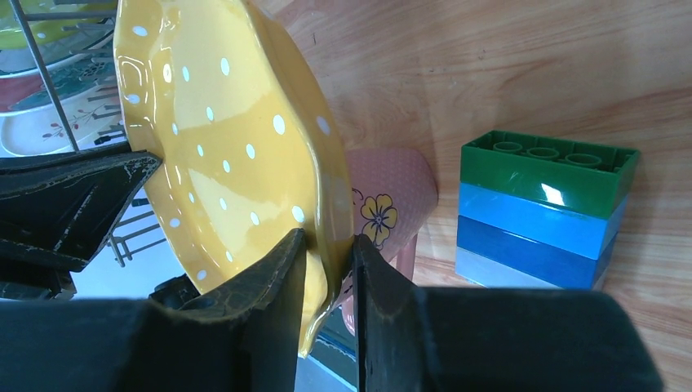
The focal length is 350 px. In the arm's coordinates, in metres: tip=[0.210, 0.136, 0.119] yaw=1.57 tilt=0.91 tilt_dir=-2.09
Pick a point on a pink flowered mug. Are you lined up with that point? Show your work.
Pink flowered mug: pixel (383, 205)
Spot straight below the gripper: (370, 215)
Error right in the picture ≈ -0.006 m, after correcting for the viewing angle (in raw pixels, the point is right of the landing spot)
Error up in the picture ≈ -0.003 m
Picture right, in the arm's axes = (cos(yaw), sin(yaw)) = (cos(1.57), sin(1.57)) = (0.001, 1.000)
Picture up, in the arm's axes = (-sin(yaw), cos(yaw)) = (-1.000, 0.001)
Move = error right × picture right + error up × picture up = -0.006 × (0.001, 1.000) + (-0.003) × (-1.000, 0.001) = (0.003, -0.006) m
Target = tip + move = (0.210, 0.136) + (0.003, -0.006) = (0.213, 0.130) m
Distance to move = √(0.003² + (-0.006)²) = 0.007 m
Lined up (within 0.02 m)? 0.007 < 0.02, so yes
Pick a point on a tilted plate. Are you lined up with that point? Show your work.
Tilted plate: pixel (220, 139)
Spot straight below the gripper: (370, 215)
Error right in the picture ≈ -0.071 m
Error up in the picture ≈ 0.028 m
Picture right, in the arm's axes = (cos(yaw), sin(yaw)) = (cos(1.57), sin(1.57)) = (0.001, 1.000)
Picture up, in the arm's axes = (-sin(yaw), cos(yaw)) = (-1.000, 0.001)
Move = error right × picture right + error up × picture up = -0.071 × (0.001, 1.000) + 0.028 × (-1.000, 0.001) = (-0.028, -0.071) m
Target = tip + move = (0.210, 0.136) + (-0.028, -0.071) = (0.182, 0.065) m
Distance to move = √((-0.028)² + (-0.071)²) = 0.076 m
Lined up (within 0.02 m)? 0.076 ≥ 0.02, so no
